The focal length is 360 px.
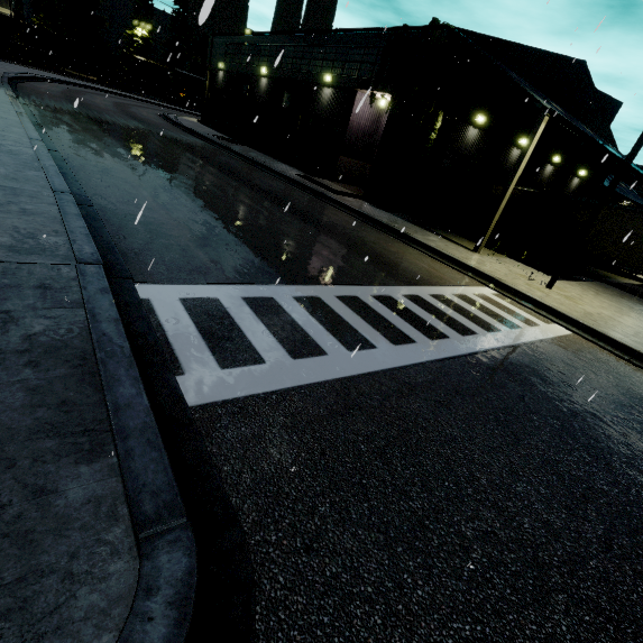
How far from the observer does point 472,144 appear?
20572 mm

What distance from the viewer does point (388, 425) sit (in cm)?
434

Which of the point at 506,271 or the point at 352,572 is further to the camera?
the point at 506,271

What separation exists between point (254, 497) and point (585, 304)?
13764 mm

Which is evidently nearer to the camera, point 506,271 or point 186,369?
point 186,369

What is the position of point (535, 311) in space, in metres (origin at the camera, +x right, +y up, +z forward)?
(6.39, 0.28, 10.80)

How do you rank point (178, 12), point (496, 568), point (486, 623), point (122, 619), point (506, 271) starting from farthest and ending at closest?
point (178, 12), point (506, 271), point (496, 568), point (486, 623), point (122, 619)

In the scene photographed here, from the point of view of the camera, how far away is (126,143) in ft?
55.1

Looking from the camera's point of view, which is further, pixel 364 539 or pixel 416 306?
pixel 416 306

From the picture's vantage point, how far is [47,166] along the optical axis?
885cm

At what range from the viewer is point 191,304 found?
556 centimetres

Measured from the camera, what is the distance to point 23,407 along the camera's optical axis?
2.84m

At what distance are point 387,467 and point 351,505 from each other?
2.26 ft

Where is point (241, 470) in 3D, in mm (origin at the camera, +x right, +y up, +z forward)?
(-724, -1359, 3211)

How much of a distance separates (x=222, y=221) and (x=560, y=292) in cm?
1203

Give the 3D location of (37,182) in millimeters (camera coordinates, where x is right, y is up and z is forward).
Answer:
(-6067, 2960, 7701)

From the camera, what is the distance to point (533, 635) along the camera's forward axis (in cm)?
266

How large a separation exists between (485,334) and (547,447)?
347 cm

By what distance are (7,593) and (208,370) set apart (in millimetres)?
2608

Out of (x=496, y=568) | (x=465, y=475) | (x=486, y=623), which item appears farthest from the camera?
(x=465, y=475)

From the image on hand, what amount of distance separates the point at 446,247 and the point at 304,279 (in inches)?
355

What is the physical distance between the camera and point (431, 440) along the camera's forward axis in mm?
4323

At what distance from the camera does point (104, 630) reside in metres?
1.82
